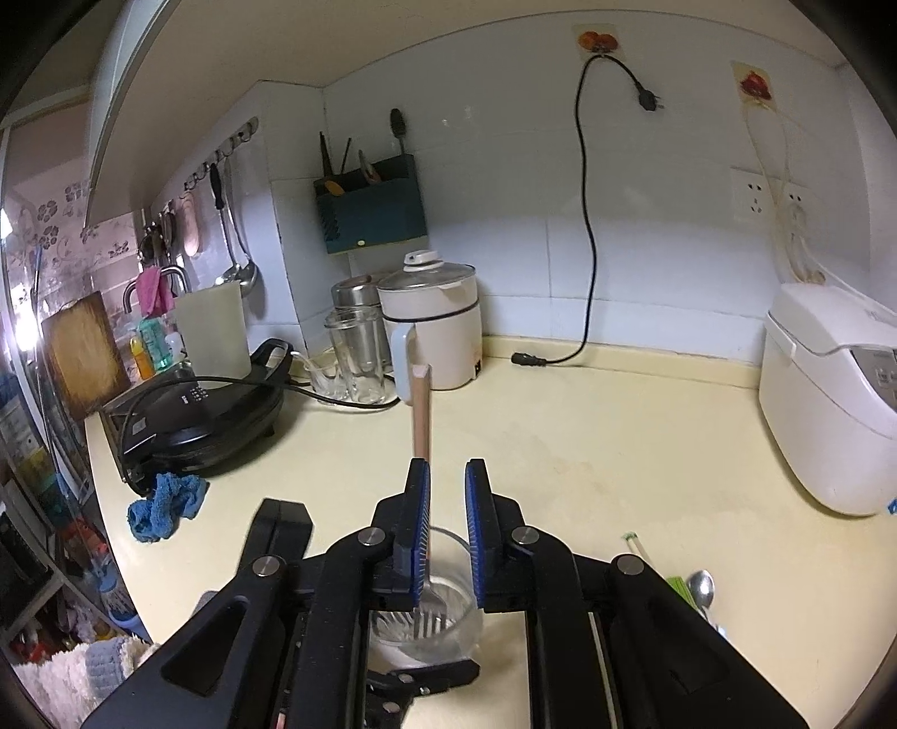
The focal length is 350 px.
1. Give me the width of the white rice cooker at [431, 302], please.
around 15.3 cm
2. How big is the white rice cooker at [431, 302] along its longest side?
around 23.1 cm
